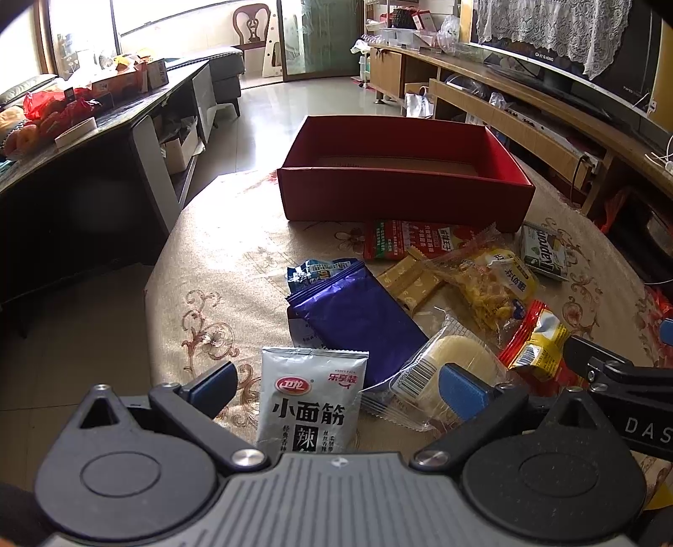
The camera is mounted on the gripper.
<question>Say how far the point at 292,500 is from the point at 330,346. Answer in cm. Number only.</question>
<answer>16.5</answer>
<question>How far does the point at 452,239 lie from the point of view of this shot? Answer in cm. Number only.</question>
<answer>31.4</answer>
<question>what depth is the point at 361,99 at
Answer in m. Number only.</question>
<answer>1.685</answer>
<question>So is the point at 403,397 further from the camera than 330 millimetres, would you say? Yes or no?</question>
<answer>No.</answer>
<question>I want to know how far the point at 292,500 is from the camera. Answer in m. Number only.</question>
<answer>0.047</answer>
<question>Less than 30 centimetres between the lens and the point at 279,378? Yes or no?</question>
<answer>Yes.</answer>
